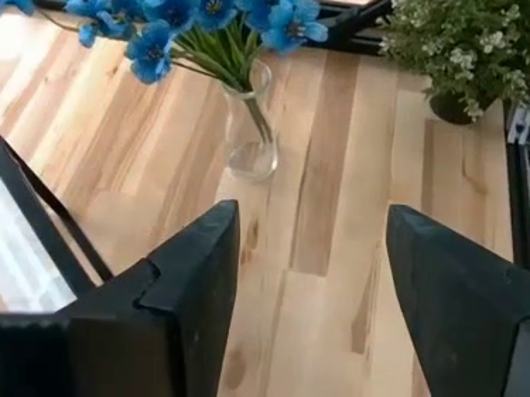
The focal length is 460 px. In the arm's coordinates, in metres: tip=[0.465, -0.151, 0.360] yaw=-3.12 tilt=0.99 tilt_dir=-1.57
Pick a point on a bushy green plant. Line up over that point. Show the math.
Bushy green plant: at (501, 16)
Going straight down, the gripper lands: below the image
Offset right in the image ≈ 0.182 m
Offset up in the image ≈ 0.266 m
Image right, in the arm's axes = (cos(yaw), sin(yaw)) = (cos(-3.12), sin(-3.12)) = (-1.000, -0.022)
Image up, in the arm's axes = (-sin(yaw), cos(yaw)) = (0.022, -1.000)
Move = offset right * image right + offset up * image up = 0.182 * (-1.000, -0.022) + 0.266 * (0.022, -1.000) = (-0.176, -0.270) m
New position = tip + move = (0.465, -0.151) + (-0.176, -0.270) = (0.289, -0.421) m
Length of the move = sqrt((-0.176)^2 + (-0.270)^2) = 0.322 m
Lined up before the move (within 0.02 m)? 0.322 >= 0.02, so no
